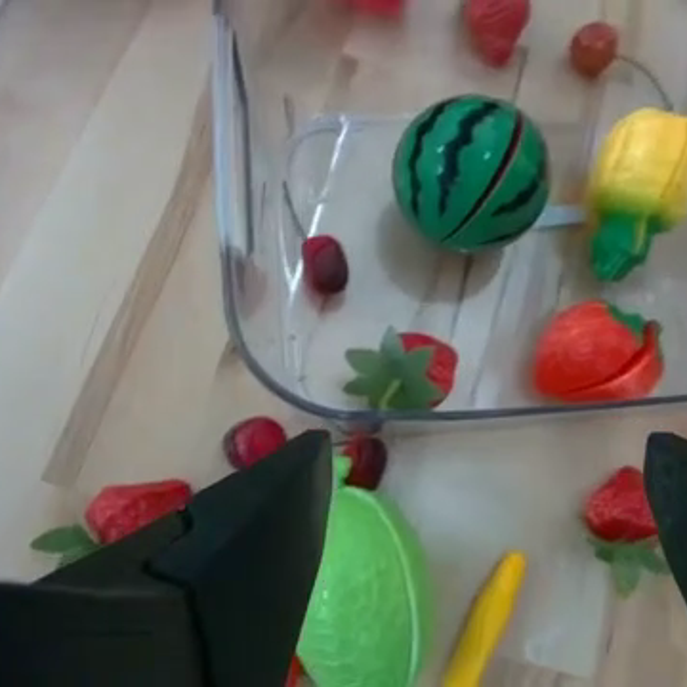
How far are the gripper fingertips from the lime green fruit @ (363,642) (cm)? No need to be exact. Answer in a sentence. Measured at the fingertips, my distance to the lime green fruit @ (363,642) is 11 cm.
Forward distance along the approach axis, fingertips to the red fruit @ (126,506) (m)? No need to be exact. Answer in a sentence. In the gripper's forward direction, the gap from the tips to the red fruit @ (126,506) measures 0.08 m.
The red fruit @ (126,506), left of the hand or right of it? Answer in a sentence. With the gripper as reference, the red fruit @ (126,506) sits to the left.
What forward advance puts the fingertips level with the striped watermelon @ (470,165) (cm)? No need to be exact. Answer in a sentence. Along the gripper's pointing direction, the striped watermelon @ (470,165) lies ahead of the fingertips by 14 cm.
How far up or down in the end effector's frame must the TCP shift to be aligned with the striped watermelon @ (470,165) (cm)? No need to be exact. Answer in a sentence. For the arm to point straight at the striped watermelon @ (470,165), its up/down shift in the end effector's frame is 4 cm up.
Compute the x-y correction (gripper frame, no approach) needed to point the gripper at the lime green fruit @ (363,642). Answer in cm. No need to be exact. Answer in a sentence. The sideways and vertical offset from the gripper's axis to the lime green fruit @ (363,642) is 3 cm left and 10 cm down.
